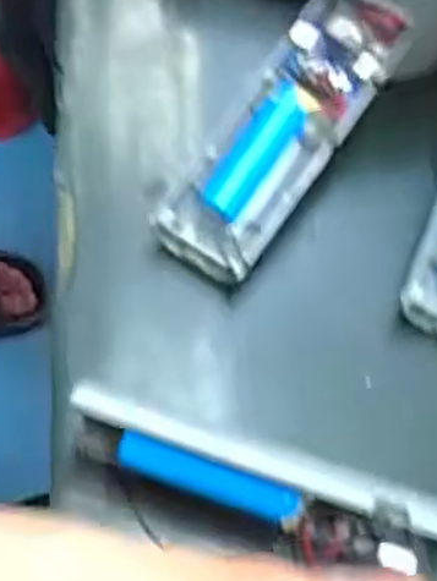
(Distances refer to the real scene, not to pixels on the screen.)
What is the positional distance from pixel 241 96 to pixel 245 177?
34mm

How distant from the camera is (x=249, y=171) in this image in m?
0.296

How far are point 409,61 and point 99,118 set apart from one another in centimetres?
11.1

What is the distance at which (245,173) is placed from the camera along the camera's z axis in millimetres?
295

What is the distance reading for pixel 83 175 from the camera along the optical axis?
30.9 cm

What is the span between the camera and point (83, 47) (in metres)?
0.333

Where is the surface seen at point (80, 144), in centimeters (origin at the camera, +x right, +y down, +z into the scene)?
(-4.8, -5.0, 31.2)

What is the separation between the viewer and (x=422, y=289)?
28.9 cm

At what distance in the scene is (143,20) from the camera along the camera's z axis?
13.62 inches

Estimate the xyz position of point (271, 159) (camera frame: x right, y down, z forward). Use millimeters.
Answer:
(17, -42, 300)

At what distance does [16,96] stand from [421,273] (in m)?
0.933

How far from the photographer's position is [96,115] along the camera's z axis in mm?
320

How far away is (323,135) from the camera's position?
30.2 cm

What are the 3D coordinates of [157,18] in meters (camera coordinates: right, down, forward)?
(-0.024, -0.102, 0.350)

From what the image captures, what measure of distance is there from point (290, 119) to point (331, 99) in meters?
0.015

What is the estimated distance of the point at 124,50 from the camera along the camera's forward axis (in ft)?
1.106
